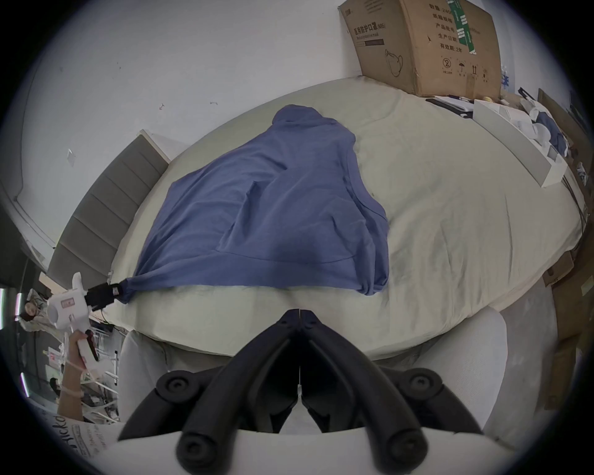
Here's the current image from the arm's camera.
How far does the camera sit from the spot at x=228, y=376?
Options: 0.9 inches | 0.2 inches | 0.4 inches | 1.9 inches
1.9 inches

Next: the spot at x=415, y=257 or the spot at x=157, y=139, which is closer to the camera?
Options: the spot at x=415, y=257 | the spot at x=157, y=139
the spot at x=415, y=257

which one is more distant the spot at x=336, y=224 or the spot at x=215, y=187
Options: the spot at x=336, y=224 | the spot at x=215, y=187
the spot at x=215, y=187

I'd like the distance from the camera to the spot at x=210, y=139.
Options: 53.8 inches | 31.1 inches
31.1 inches

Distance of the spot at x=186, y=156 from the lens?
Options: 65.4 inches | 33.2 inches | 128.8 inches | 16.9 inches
33.2 inches

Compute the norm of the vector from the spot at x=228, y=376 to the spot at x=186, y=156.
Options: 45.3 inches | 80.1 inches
45.3 inches

